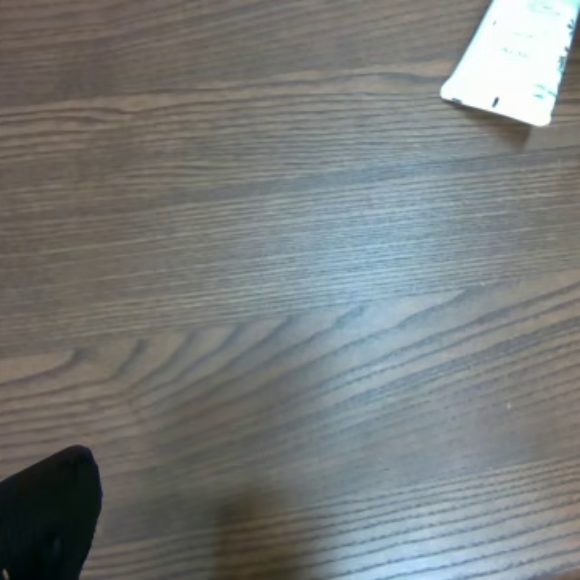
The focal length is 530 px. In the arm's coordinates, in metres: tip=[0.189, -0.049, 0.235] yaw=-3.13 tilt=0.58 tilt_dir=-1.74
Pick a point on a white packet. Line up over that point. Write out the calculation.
White packet: at (503, 81)
Going straight down, the gripper lands at: (317, 387)
Gap right in the picture ≈ 0.122 m
Gap up in the picture ≈ 0.210 m
Picture right, in the arm's axes = (cos(yaw), sin(yaw)) = (cos(-3.13), sin(-3.13)) = (-1.000, -0.012)
Picture up, in the arm's axes = (-sin(yaw), cos(yaw)) = (0.012, -1.000)
Move = gap right · picture right + gap up · picture up = 0.122 · (-1.000, -0.012) + 0.210 · (0.012, -1.000) = (-0.119, -0.211) m
Target = tip + move = (0.189, -0.049) + (-0.119, -0.211) = (0.070, -0.260) m
Length of the move = √((-0.119)² + (-0.211)²) = 0.242 m
Lined up already (within 0.02 m)? 0.242 ≥ 0.02, so no
